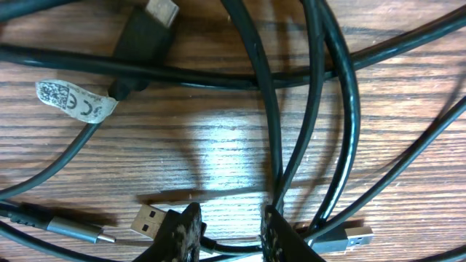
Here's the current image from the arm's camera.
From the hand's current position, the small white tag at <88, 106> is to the left.
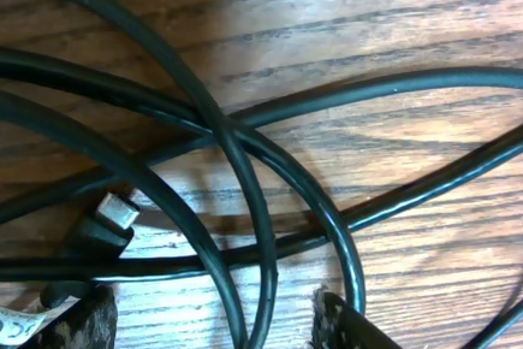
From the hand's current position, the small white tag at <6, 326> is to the left.
